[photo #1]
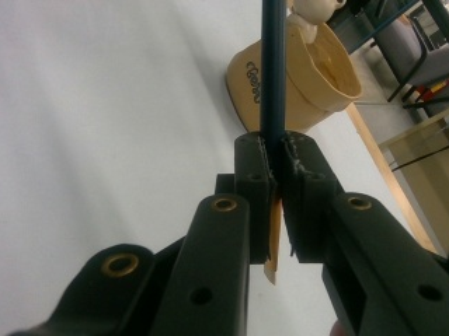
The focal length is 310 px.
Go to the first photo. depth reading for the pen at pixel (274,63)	0.104 m
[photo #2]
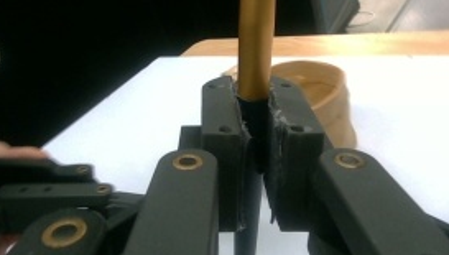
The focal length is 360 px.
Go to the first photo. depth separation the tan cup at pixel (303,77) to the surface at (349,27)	1.339 m
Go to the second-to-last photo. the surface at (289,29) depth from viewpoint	0.198 m
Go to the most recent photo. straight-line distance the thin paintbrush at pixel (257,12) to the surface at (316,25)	1.572 m
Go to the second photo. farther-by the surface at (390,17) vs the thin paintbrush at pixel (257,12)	1.919 m
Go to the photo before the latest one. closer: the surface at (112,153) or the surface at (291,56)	the surface at (112,153)
